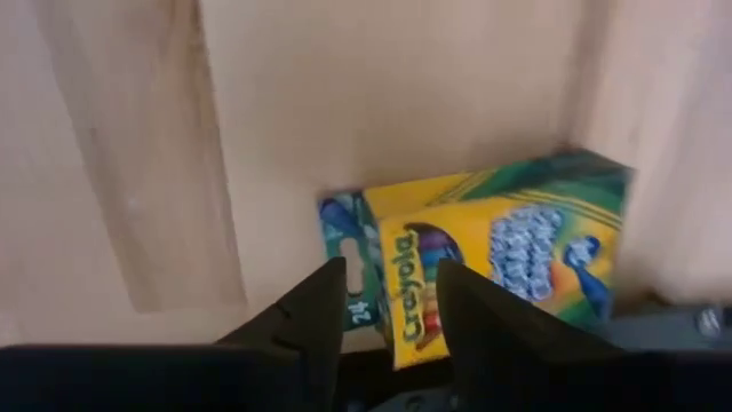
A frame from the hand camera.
Q1. How far left or right of the fingertips is the crayon box near [486, 263]? Answer in a sentence.
A1. With respect to the gripper tips, the lateral displacement of the crayon box near [486, 263] is 3.6 centimeters to the right.

Q2. If the end effector travels 4 centimeters straight along where it's pointed, does it stop short of the crayon box near [486, 263]?
A2. no

